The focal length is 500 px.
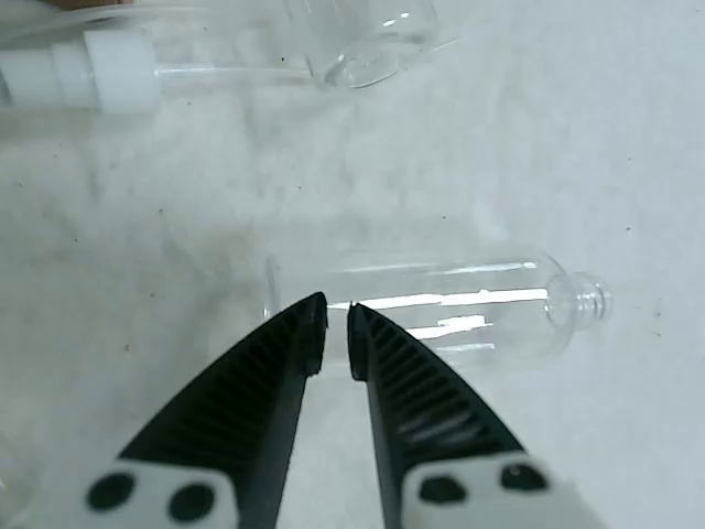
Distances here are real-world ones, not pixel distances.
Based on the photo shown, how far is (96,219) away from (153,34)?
0.063 m

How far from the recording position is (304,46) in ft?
0.581

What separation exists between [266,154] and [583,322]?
13.9cm

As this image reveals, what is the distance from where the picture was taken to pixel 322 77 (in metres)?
0.179

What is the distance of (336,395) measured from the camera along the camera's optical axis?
6.90 inches

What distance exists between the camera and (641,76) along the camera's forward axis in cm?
22.1

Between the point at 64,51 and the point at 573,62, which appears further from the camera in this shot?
the point at 573,62

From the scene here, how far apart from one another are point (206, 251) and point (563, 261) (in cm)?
13.7

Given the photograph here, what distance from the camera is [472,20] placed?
19.9 cm

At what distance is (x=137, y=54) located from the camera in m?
0.152

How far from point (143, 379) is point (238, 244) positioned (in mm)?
53

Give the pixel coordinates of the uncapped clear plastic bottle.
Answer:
(441, 303)

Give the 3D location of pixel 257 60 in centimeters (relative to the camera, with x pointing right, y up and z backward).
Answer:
(-3.7, 7.2, -17.5)

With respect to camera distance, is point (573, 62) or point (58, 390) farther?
point (573, 62)

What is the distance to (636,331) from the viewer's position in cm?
20.7

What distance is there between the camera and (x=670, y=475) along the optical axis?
0.212 metres

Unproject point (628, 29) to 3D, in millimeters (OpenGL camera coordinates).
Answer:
(117, 104, -221)
